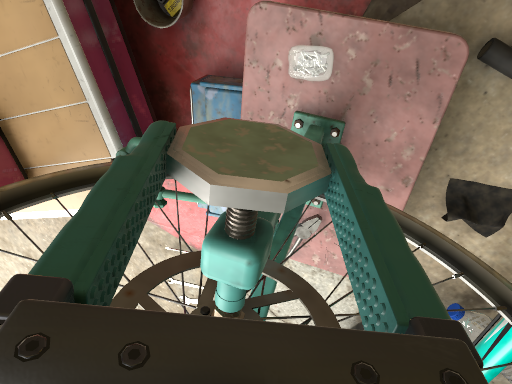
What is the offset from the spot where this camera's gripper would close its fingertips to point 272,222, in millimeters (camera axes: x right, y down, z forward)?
(13, 39, 43)

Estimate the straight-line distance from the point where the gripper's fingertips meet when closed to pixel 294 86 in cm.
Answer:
37.3

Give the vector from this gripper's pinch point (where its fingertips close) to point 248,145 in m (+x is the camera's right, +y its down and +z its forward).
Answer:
(-0.001, -0.001, -0.007)

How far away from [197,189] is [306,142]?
0.06 metres

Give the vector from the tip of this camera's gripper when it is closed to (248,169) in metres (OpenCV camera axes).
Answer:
(0.000, 0.011, -0.026)

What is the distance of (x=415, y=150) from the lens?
503 mm

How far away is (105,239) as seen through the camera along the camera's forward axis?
0.09 meters

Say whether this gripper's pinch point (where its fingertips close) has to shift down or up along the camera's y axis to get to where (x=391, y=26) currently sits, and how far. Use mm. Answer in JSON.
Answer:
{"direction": "up", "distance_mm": 186}

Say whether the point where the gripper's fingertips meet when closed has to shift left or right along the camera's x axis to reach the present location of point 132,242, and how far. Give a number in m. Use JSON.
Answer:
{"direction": "left", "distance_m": 0.034}

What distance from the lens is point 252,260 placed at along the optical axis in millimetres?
169

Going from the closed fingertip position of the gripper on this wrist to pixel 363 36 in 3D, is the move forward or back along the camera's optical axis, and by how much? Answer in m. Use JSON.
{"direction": "forward", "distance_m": 0.287}

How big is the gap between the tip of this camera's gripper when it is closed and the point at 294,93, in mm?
374

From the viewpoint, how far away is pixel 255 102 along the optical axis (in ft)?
1.77

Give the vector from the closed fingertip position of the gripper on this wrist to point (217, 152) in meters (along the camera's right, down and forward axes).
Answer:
(-0.014, 0.004, -0.017)

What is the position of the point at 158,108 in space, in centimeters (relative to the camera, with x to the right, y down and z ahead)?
(-20.0, -17.2, 72.4)

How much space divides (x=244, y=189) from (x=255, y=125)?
0.06 m

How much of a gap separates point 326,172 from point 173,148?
64mm

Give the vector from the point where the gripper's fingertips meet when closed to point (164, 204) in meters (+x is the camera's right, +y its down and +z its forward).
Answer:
(-0.126, 0.038, 0.329)

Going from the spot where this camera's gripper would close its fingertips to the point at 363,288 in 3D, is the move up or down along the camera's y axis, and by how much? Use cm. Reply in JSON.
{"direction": "down", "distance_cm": 4.8}

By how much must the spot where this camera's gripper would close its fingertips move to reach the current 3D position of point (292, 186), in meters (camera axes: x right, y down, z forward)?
(0.017, 0.018, -0.035)
